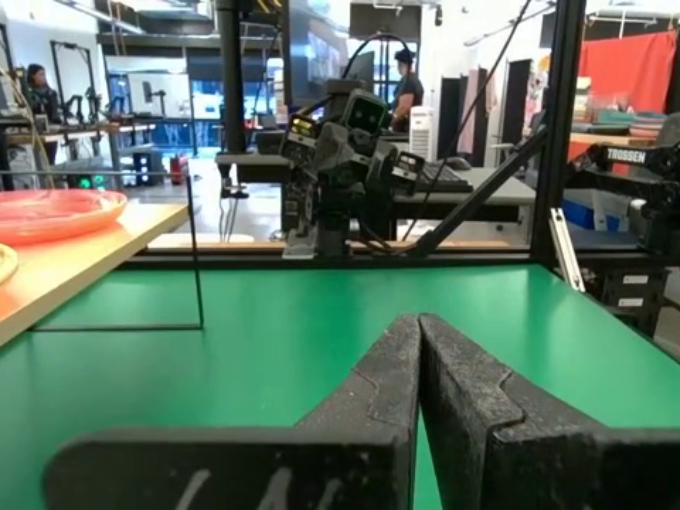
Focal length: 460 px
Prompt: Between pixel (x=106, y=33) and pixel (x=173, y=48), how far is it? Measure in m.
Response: 0.67 meters

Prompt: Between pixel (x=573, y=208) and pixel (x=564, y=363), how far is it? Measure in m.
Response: 2.28 meters

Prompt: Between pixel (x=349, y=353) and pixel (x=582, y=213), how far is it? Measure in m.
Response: 2.33 meters

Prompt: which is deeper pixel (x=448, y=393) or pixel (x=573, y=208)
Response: pixel (x=573, y=208)

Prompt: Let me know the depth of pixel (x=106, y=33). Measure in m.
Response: 4.91 meters

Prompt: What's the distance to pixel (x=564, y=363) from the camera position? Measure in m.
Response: 0.45 meters

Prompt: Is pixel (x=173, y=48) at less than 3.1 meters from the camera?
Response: no

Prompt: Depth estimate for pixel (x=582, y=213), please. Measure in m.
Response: 2.38 meters

